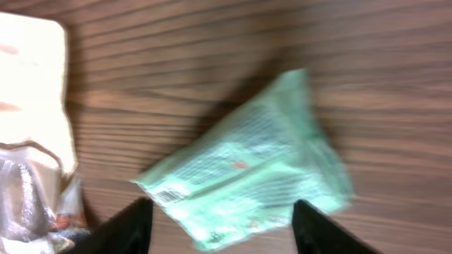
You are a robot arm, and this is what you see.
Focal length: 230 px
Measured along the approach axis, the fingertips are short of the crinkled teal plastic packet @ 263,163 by 0.03m.
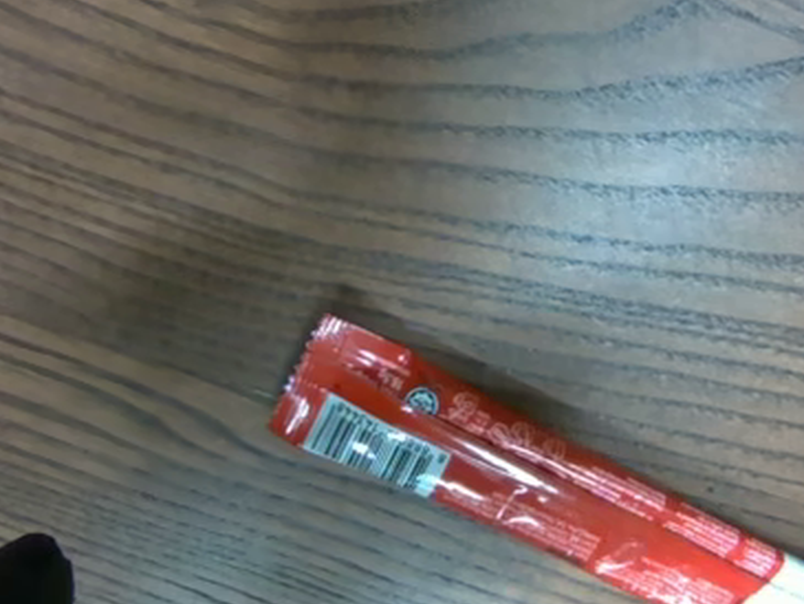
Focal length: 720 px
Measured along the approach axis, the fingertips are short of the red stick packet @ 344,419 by 0.07m.
